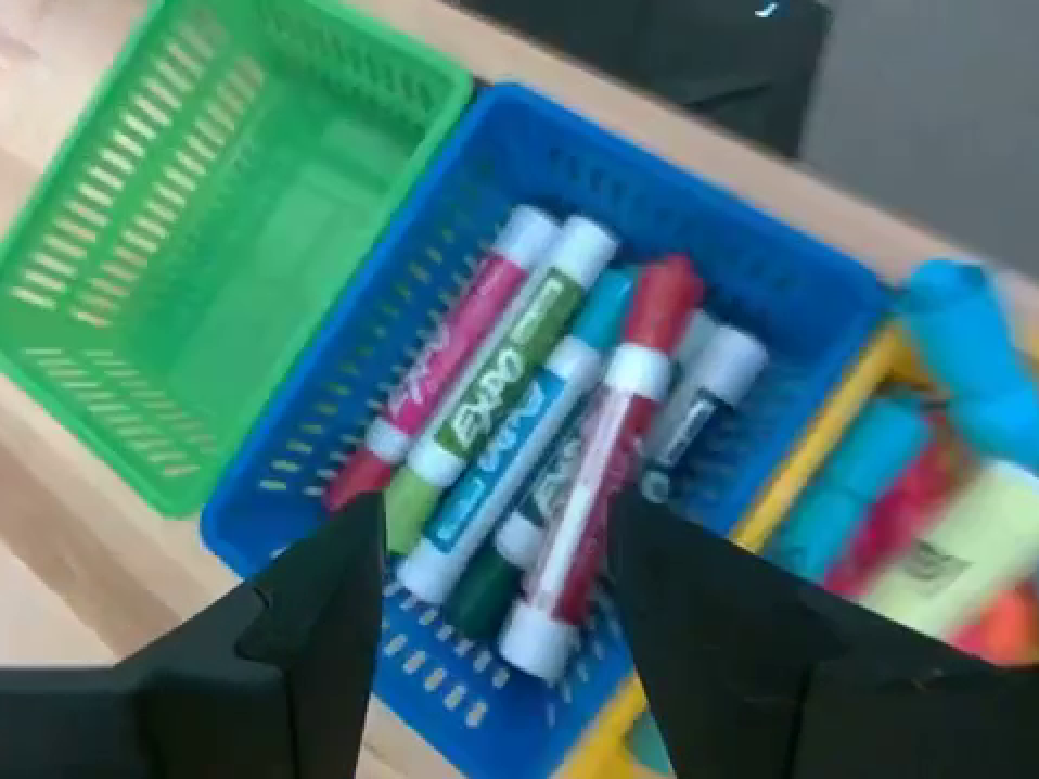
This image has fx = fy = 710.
If the items were listed from top to bottom as they appear in the image, would the green-capped marker at (452, 443) come after the red cap at (669, 296)?
Yes.
Which is nearer to bumping into the bottom border of the picture: the green-capped marker at (452, 443) or the red marker at (547, 610)?
The red marker.
Would moving the gripper leftward in the image take it from the red cap at (669, 296) toward the green-capped marker at (452, 443)?
Yes.
If the green-capped marker at (452, 443)'s image x-coordinate (increasing rightward) were mistakenly reported using the red cap at (669, 296)'s, would the value be too large or too small?
Too large.
